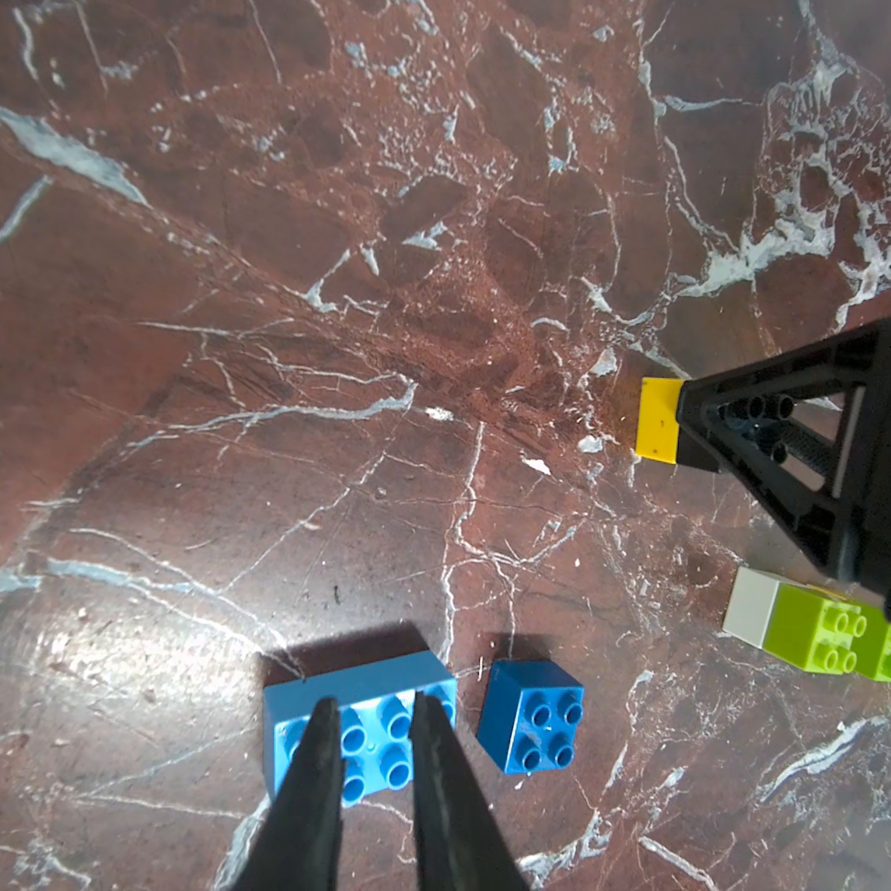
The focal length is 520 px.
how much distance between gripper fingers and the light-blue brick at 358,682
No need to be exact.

3 inches

